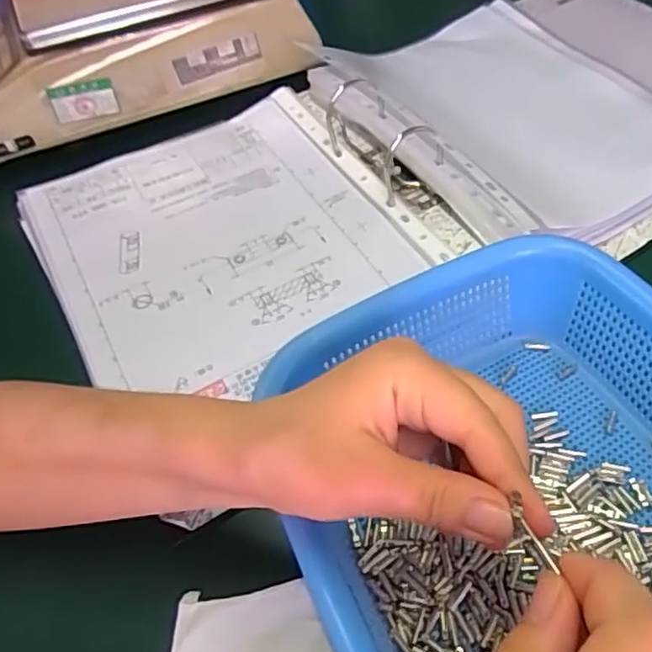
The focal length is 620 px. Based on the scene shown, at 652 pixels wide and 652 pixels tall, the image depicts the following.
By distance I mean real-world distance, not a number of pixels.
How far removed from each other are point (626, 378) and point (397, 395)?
0.597 ft

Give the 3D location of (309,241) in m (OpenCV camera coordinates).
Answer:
(-0.007, -0.063, 0.456)

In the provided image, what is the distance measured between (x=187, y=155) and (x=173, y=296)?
156mm

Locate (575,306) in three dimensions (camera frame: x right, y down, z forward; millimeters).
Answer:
(147, -12, 344)

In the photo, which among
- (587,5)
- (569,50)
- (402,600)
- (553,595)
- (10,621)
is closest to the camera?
(553,595)

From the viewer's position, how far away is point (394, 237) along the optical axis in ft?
1.441

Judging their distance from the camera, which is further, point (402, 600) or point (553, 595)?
point (402, 600)

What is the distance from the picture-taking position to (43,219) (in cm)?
50.5

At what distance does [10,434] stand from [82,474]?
3.8 cm

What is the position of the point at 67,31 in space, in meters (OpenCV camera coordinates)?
(-0.183, -0.219, 0.495)

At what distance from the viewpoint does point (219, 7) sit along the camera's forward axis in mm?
519

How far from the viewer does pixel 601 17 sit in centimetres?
61.4

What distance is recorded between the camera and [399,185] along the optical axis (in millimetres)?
487

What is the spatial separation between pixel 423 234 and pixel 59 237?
26.2 centimetres

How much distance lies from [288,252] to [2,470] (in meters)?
0.221

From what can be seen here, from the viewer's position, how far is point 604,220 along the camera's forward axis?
413 millimetres

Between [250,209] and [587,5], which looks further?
[587,5]

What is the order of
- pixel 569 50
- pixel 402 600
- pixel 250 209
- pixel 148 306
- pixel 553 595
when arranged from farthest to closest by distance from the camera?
1. pixel 569 50
2. pixel 250 209
3. pixel 148 306
4. pixel 402 600
5. pixel 553 595

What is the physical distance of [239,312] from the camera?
42.3 centimetres

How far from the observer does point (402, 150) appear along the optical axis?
46.6cm

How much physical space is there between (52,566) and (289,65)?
1.410 feet

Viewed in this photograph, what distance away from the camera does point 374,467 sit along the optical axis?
20.7 centimetres

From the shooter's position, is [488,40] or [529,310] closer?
[529,310]
